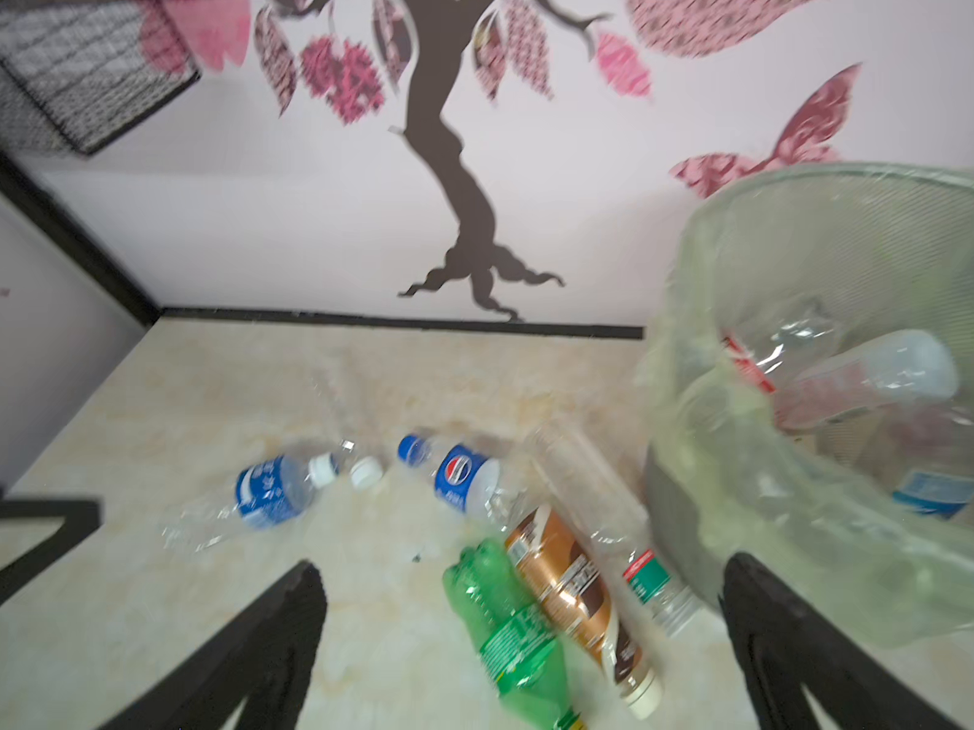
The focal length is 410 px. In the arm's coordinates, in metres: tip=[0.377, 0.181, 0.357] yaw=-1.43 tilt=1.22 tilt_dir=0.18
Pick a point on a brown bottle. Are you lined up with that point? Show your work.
Brown bottle: at (562, 580)
Spot straight below the gripper: (556, 699)
Gap right in the picture ≈ 0.009 m
Gap up in the picture ≈ 0.073 m
Picture right, in the arm's axes = (cos(yaw), sin(yaw)) = (cos(-1.43), sin(-1.43)) = (0.140, -0.990)
Picture up, in the arm's axes = (-sin(yaw), cos(yaw)) = (0.990, 0.140)
Move = gap right × picture right + gap up × picture up = 0.009 × (0.140, -0.990) + 0.073 × (0.990, 0.140) = (0.074, 0.001) m
New position = tip + move = (0.377, 0.181) + (0.074, 0.001) = (0.451, 0.182) m
Distance to move = √(0.074² + 0.001²) = 0.074 m
Lined up (within 0.02 m)? 0.074 ≥ 0.02, so no
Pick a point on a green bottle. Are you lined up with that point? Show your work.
Green bottle: at (503, 621)
Spot straight below the gripper: (556, 699)
Gap right in the picture ≈ -0.040 m
Gap up in the picture ≈ 0.046 m
Picture right, in the arm's axes = (cos(yaw), sin(yaw)) = (cos(-1.43), sin(-1.43)) = (0.140, -0.990)
Picture up, in the arm's axes = (-sin(yaw), cos(yaw)) = (0.990, 0.140)
Move = gap right × picture right + gap up × picture up = -0.040 × (0.140, -0.990) + 0.046 × (0.990, 0.140) = (0.040, 0.046) m
New position = tip + move = (0.377, 0.181) + (0.040, 0.046) = (0.417, 0.227) m
Distance to move = √(0.040² + 0.046²) = 0.061 m
Lined up (within 0.02 m)? 0.061 ≥ 0.02, so no
